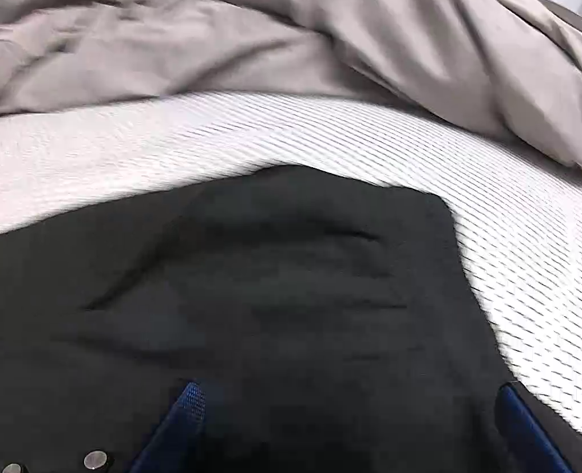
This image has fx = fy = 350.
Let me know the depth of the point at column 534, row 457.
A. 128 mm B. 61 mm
B. 61 mm
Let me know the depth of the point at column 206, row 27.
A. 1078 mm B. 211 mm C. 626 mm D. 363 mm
D. 363 mm
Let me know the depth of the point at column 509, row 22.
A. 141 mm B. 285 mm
B. 285 mm
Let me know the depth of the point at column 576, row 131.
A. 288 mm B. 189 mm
A. 288 mm
